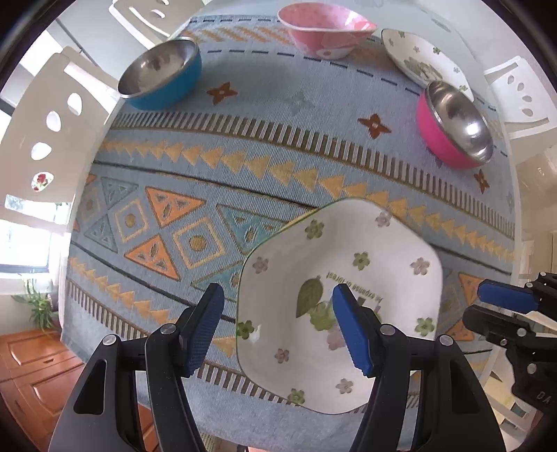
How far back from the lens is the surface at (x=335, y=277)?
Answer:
The camera is 178 millimetres from the surface at (x=335, y=277).
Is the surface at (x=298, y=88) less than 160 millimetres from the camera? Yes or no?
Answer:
no
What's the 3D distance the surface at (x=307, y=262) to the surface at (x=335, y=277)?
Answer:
About 29 millimetres, straight-line.
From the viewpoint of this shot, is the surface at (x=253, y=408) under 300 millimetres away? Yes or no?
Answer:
yes
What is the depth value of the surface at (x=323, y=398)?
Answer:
Somewhere near 146 millimetres.
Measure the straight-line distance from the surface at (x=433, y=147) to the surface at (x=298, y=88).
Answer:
About 180 millimetres.
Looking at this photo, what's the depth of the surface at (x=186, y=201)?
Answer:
Looks like 215 millimetres.
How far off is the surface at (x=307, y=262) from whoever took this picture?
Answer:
The camera is 176 millimetres from the surface at (x=307, y=262).
